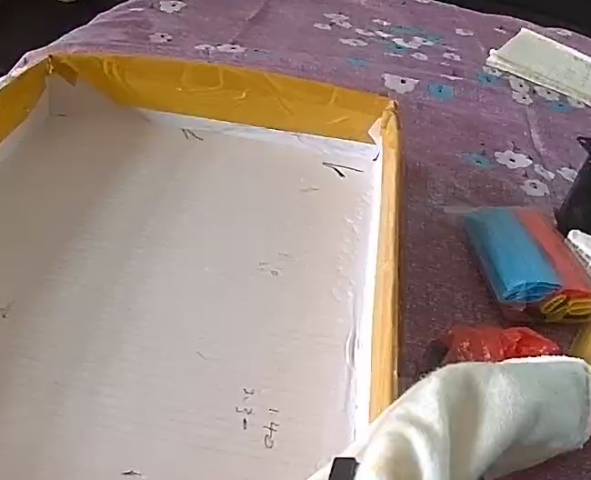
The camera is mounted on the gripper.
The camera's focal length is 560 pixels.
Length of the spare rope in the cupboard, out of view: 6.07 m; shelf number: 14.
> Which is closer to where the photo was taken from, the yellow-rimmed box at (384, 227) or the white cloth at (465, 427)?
The white cloth.
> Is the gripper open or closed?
The photo doesn't show enough of the gripper to tell whether it is open or closed.
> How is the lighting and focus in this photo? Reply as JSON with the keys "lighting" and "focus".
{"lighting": "soft and fairly bright", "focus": "slightly soft, but objects are recognizable"}
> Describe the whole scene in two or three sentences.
A shallow white box with yellow tape around its rim sits on a purple cloth printed with white and blue flowers. The box holds no objects, though there are some dark handwritten marks on its inside. To its right are a clear packet of blue, red and yellow material, a crumpled red item and some pale fabric.
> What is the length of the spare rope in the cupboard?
The spare rope in the cupboard is 6.07 m long.
